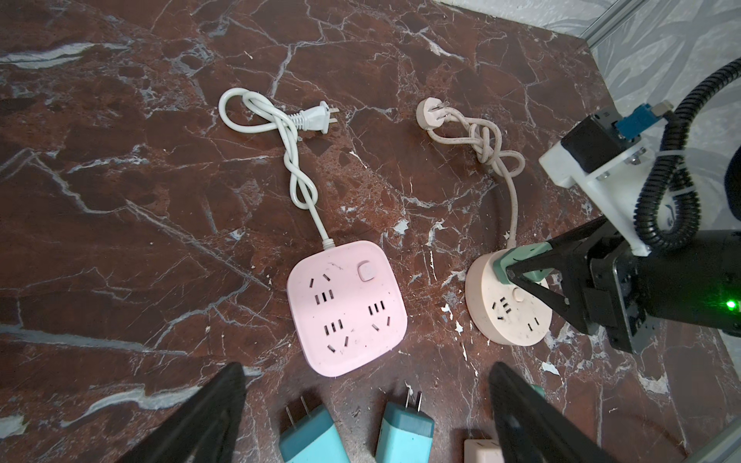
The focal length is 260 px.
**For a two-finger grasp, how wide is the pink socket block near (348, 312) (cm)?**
9.8

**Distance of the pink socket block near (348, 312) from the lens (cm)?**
22.9

